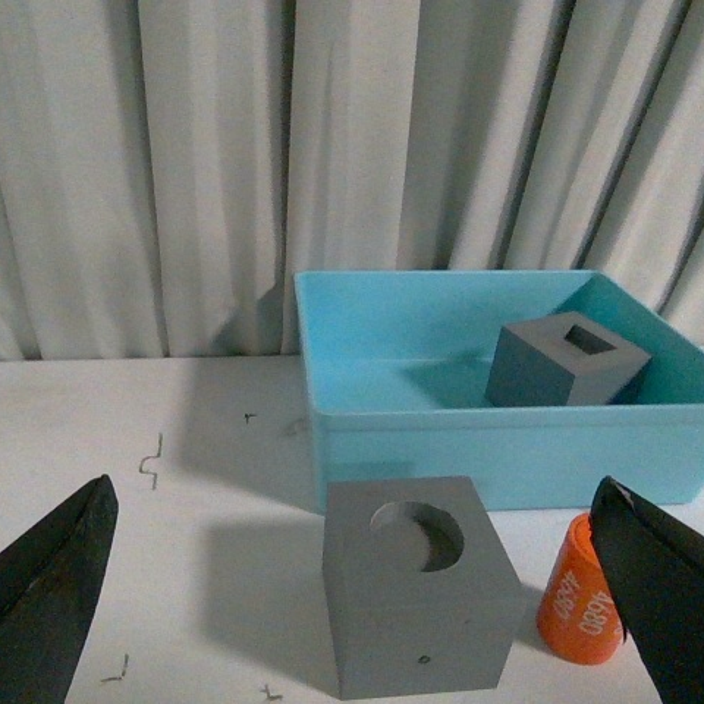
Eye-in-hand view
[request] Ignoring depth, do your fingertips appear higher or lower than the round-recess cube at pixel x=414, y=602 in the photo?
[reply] higher
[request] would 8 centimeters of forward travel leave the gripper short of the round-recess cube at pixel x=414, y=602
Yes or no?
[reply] yes
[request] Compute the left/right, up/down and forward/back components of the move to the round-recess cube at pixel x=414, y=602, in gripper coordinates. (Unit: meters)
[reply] right 0.052 meters, down 0.171 meters, forward 0.107 meters
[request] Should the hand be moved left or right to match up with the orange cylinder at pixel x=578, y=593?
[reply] right
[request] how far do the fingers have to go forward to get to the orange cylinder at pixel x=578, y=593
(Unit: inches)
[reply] about 5.2 inches
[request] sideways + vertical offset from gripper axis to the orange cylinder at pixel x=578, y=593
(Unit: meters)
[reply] right 0.148 meters, down 0.197 meters
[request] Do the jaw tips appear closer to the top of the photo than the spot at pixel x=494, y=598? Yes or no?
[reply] yes
